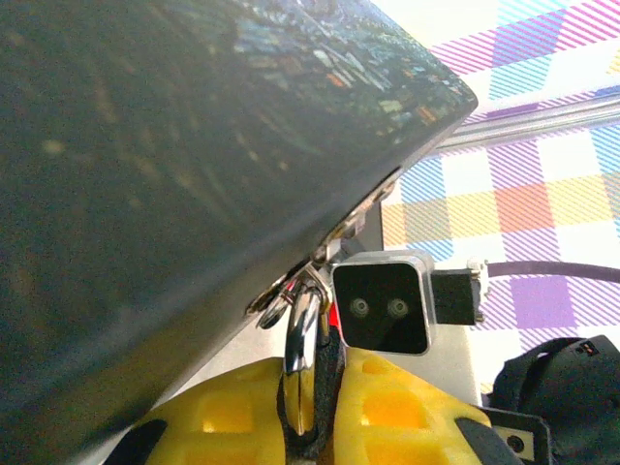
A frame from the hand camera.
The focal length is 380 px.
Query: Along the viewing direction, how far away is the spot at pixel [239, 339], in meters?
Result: 0.285 m.
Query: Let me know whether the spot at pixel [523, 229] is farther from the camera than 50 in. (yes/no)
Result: No.
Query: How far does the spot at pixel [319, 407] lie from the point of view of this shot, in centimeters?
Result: 7.3 cm.
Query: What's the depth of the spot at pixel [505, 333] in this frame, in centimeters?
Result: 66.6 cm.
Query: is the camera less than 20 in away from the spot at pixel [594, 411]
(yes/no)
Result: Yes.
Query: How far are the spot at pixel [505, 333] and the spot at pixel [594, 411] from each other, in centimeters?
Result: 53.3 cm.
